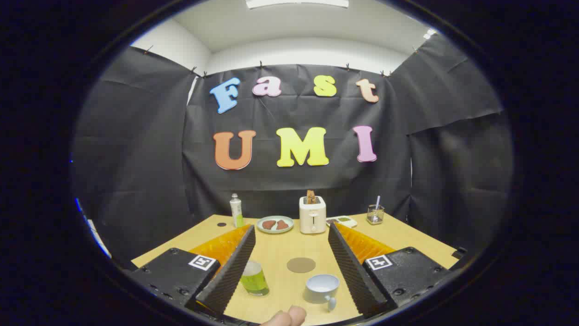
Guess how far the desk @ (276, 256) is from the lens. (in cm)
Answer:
approximately 44.3 cm
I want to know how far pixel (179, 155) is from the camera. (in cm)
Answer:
approximately 85.8 cm
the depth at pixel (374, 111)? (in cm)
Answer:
approximately 101.2 cm
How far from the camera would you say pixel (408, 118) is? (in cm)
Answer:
approximately 92.8 cm
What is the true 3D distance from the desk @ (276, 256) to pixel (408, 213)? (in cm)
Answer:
approximately 116.9 cm
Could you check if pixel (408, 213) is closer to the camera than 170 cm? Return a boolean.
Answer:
true
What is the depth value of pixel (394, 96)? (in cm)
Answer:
approximately 102.0 cm
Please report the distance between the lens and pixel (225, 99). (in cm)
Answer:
approximately 102.6 cm
